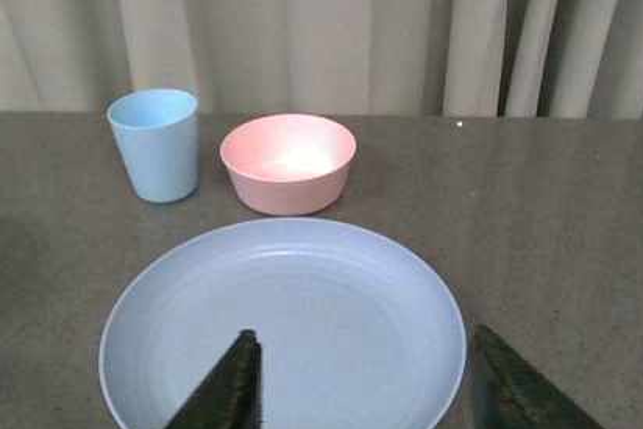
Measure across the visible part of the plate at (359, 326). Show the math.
Actual size ≈ 21.8 cm
Edges: (125, 290), (443, 411)
Apparent size = √((443 − 125)² + (411 − 290)²) = 340 px
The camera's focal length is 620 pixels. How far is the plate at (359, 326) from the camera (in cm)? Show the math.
Distance = focal length × actual size / apparent size = 620 × 21.8 / 340 = 39.8 cm
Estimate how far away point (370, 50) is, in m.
0.655
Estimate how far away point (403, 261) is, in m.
0.443
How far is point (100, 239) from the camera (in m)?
0.519
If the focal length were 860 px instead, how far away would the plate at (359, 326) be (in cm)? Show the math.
Distance = focal length × actual size / apparent size = 860 × 21.8 / 340 = 55.1 cm
